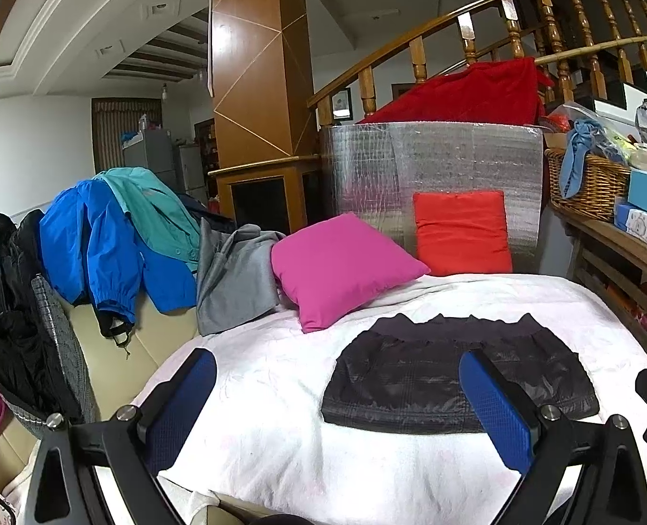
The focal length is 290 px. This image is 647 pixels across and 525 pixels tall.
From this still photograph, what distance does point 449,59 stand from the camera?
3141 millimetres

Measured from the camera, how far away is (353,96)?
3998mm

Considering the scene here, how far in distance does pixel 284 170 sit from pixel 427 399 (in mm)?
971

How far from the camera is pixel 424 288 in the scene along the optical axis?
85.7 cm

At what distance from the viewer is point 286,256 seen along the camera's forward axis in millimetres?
867

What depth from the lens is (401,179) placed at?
1.182m

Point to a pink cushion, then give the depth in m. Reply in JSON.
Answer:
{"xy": [342, 268], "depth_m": 0.797}

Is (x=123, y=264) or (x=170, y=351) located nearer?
(x=123, y=264)

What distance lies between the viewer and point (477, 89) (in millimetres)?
939

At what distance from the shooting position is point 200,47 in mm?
2983

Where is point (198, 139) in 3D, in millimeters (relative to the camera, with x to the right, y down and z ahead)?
(-2152, -2099, 4362)

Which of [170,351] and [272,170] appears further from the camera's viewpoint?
[272,170]

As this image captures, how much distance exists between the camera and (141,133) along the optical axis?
318.7cm

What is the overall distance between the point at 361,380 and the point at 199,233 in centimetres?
68.2

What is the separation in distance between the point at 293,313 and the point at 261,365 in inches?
9.30

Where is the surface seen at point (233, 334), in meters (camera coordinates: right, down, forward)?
(-0.247, 0.195, 0.756)

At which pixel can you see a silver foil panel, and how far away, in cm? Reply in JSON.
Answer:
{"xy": [430, 155], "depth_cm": 110.5}

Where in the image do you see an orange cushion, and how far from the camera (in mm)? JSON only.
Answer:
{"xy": [460, 232], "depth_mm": 1034}

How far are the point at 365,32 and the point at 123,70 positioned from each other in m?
3.465

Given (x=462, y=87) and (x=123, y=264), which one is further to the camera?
(x=462, y=87)
